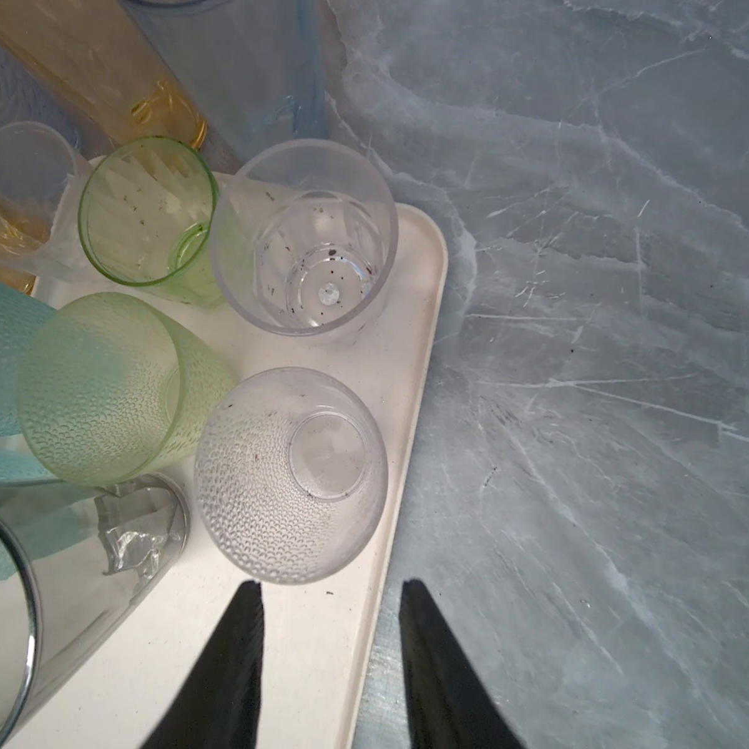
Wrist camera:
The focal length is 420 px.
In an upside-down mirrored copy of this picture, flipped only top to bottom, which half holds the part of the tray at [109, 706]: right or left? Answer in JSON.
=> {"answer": "left"}
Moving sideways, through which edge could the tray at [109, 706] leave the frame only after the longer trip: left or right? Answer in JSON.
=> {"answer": "right"}
